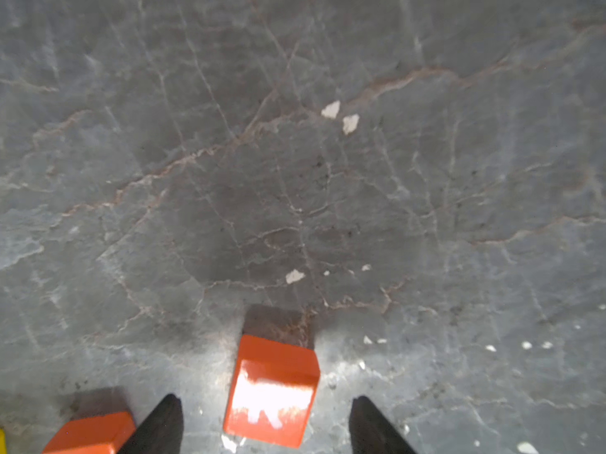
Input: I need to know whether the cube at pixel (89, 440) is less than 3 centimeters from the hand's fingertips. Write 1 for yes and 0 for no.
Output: 0
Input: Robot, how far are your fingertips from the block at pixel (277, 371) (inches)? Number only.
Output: 0.5
